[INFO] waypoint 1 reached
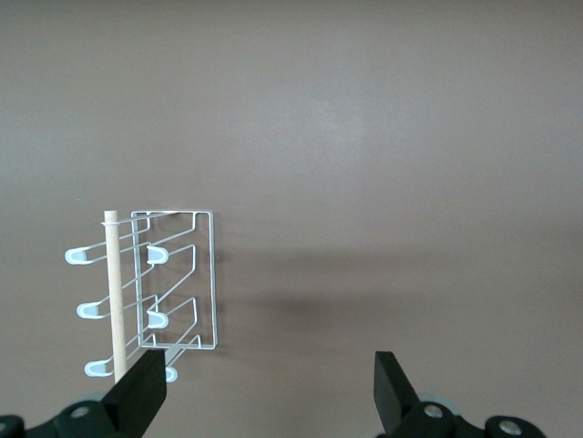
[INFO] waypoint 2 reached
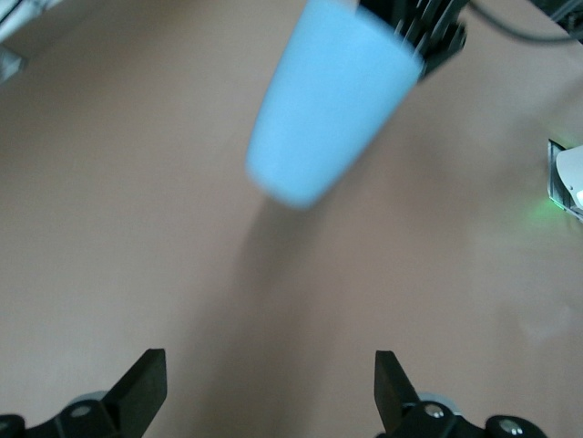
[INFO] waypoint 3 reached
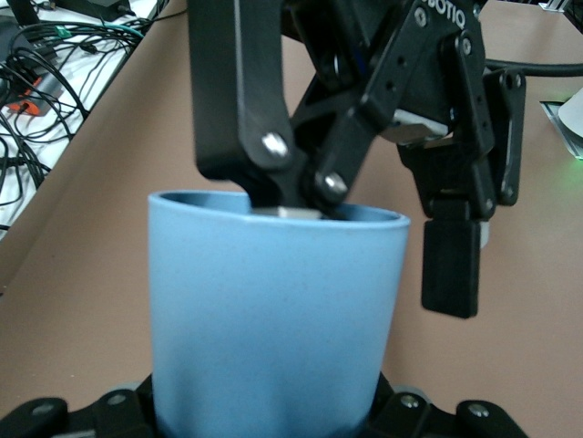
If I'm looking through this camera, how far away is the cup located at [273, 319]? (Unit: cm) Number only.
8.7
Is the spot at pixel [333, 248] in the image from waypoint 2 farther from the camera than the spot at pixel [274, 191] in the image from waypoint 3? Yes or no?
Yes
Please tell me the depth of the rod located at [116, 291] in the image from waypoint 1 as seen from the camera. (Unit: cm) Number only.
39.6
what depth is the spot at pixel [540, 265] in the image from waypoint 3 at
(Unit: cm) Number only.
53.0
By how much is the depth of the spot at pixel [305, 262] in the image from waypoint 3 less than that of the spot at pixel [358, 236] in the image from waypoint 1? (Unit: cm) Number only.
45.3
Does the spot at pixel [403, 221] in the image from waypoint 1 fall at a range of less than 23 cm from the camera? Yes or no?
No
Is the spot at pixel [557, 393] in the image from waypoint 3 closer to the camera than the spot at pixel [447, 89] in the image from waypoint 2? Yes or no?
Yes
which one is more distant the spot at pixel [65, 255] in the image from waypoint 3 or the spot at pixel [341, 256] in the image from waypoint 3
spot at pixel [65, 255] in the image from waypoint 3
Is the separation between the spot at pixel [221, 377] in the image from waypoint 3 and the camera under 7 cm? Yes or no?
No
